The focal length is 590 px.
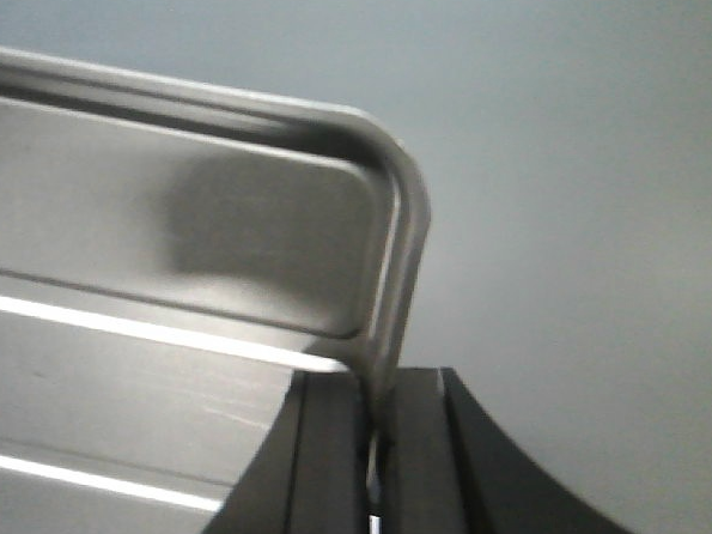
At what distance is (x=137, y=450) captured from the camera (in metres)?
0.151

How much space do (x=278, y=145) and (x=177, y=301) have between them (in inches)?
1.66

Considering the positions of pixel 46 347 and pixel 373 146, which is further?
pixel 46 347

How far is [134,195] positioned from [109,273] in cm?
1.9

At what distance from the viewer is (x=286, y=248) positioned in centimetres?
12.3

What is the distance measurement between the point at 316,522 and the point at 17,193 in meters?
0.097

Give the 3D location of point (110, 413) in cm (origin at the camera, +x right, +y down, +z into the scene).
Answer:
(-5.9, 3.5, 14.7)

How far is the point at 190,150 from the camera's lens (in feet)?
0.393

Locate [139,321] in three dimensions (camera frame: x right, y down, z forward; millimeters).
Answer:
(-49, 12, 136)

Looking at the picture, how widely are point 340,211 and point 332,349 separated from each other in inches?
1.18

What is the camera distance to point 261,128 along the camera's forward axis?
11.7 centimetres

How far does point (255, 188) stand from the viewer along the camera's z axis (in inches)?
4.73

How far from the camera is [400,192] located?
0.115 meters

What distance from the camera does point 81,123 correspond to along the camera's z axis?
4.83 inches

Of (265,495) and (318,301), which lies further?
(318,301)

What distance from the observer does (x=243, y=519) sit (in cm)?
7.6

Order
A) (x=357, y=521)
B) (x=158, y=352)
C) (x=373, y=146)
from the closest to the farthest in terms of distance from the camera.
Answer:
(x=357, y=521), (x=373, y=146), (x=158, y=352)

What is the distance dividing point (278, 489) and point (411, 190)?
0.191 ft

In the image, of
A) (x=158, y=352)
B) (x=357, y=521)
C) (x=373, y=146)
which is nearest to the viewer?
(x=357, y=521)

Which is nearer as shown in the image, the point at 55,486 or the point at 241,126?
the point at 241,126

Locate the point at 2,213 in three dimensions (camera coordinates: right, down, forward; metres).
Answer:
(-0.076, -0.012, 0.131)

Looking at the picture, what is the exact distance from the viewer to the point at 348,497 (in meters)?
0.082

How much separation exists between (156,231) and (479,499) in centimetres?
8.5
